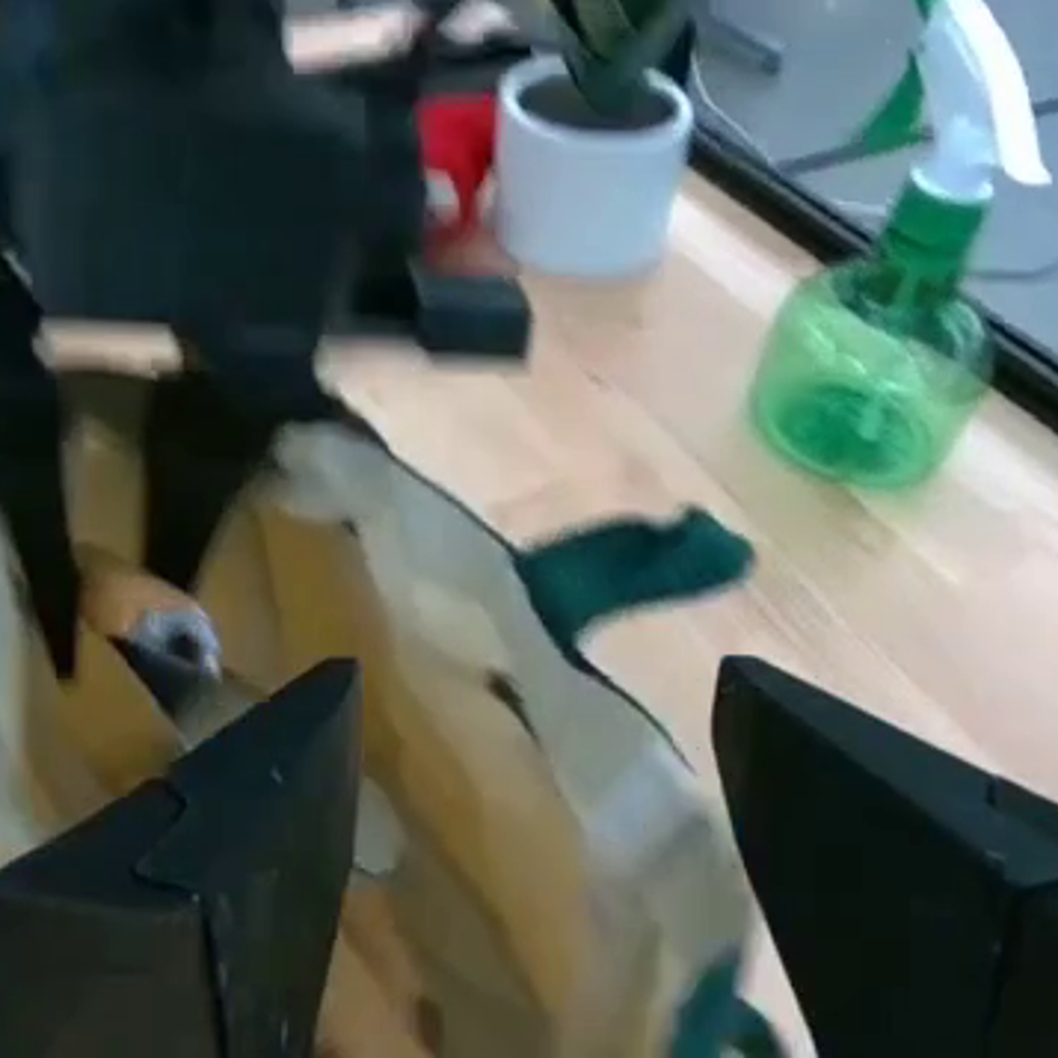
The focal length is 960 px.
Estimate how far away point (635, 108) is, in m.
0.47
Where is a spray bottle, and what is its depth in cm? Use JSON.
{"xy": [872, 371], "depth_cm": 37.4}
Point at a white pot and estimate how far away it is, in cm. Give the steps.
Position in the image: (585, 182)
Edge pixels: (497, 161), (683, 174)
Size in pixels = √((683 − 497)² + (174 − 161)²) = 186 px
True size ≈ 9.2 cm
Depth = focal length × true size / size in pixels = 960 × 9.2 / 186 = 47.5 cm
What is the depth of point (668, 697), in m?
0.33
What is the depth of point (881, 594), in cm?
36.0
